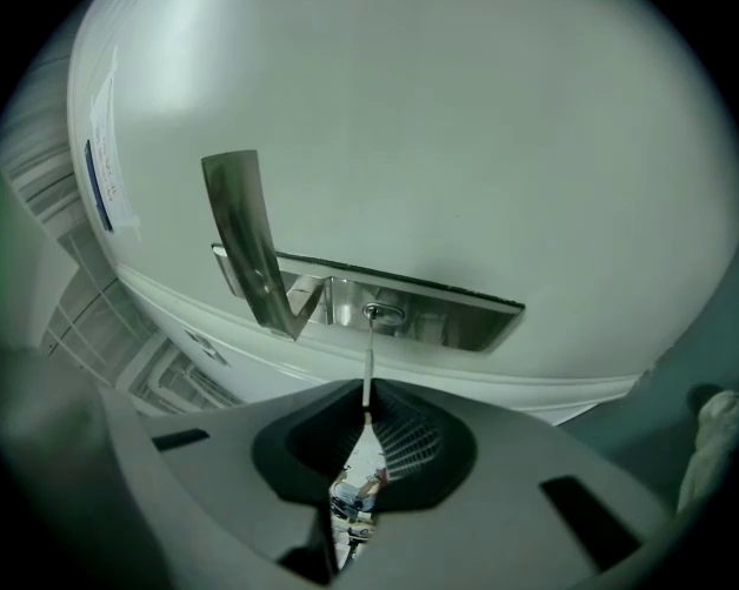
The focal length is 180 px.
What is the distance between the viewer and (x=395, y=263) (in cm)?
12.9

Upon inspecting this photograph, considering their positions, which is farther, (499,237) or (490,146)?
(499,237)

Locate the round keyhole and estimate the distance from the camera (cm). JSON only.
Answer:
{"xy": [384, 312], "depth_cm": 14.9}

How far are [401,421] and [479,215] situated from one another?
0.123 m

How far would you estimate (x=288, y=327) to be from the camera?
4.73 inches

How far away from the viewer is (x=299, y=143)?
0.279ft

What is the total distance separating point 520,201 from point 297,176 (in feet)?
0.467

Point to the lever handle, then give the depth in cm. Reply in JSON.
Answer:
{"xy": [244, 246], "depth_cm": 7.2}

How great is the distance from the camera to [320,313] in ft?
0.538

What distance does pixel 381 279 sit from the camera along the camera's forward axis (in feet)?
0.438

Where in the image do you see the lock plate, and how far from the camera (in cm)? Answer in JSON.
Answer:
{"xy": [451, 327], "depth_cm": 14.8}

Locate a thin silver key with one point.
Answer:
(367,360)

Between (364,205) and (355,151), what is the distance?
33 mm

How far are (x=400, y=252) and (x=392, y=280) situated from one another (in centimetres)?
2.3

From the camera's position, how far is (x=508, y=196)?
8.2 centimetres

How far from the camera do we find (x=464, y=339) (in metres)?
0.156

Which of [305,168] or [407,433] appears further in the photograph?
[305,168]

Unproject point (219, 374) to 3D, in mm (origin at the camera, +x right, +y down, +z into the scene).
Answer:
(-778, 414, 717)

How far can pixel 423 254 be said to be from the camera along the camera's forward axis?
0.120 m

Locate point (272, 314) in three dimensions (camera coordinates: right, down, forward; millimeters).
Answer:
(-60, 12, 102)
